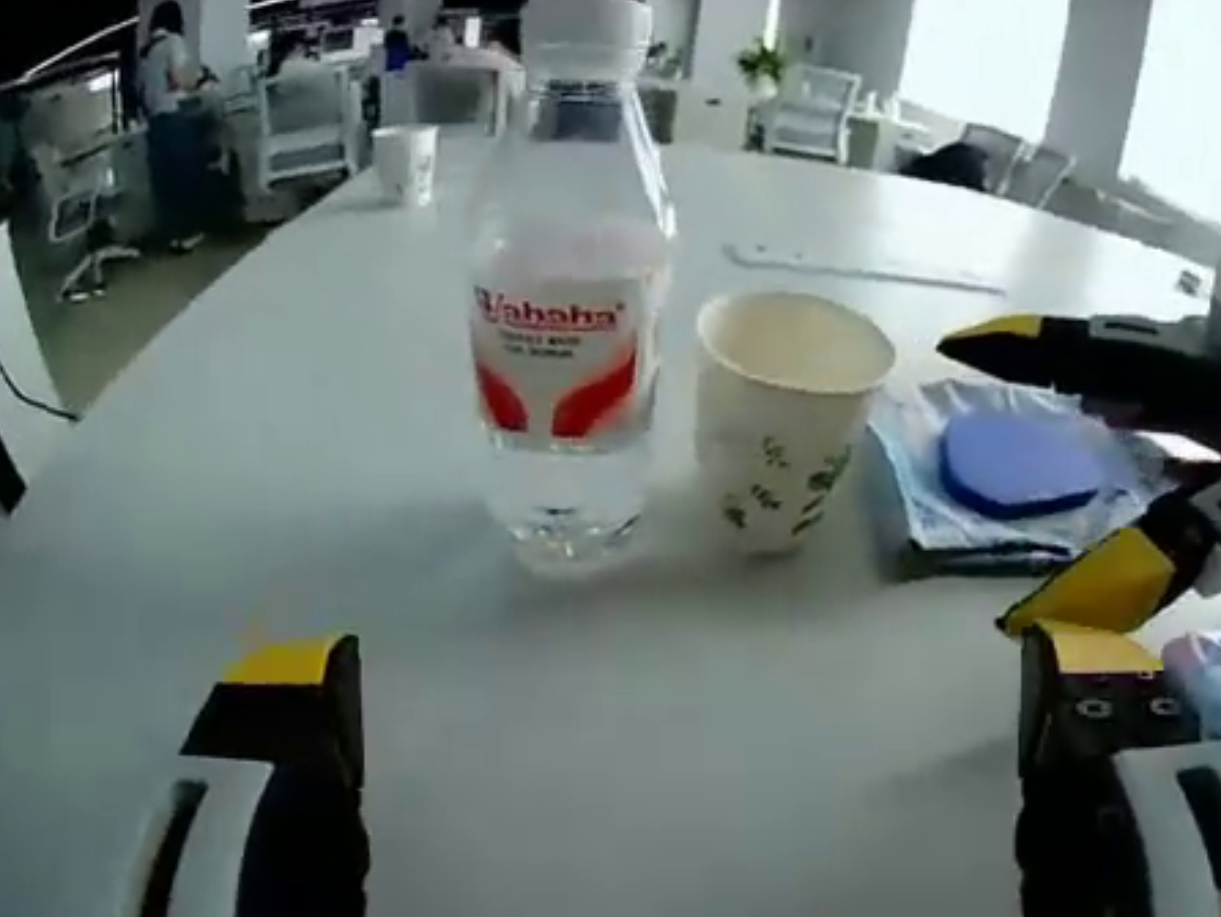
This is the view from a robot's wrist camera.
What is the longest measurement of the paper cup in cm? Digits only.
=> 9.6
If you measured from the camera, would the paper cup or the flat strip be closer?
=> paper cup
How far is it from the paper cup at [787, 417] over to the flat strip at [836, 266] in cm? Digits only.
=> 37.0
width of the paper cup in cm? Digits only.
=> 5.4
